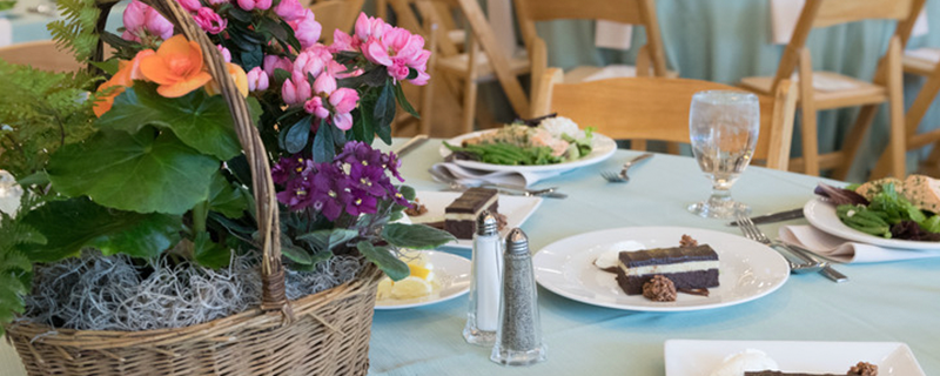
Operator: Can the hand, opened 0.1 ft, get around the stemmed wine glass near (723, 146)?
Robot: no
Operator: Would you say the white napkin near (490, 175) or the white plate near (603, 288) is farther from the camera?
Robot: white napkin
Operator: Estimate the distance from the camera to the chocolate cake slice near (669, 267). [feet] A rough figure will do.
Robot: 4
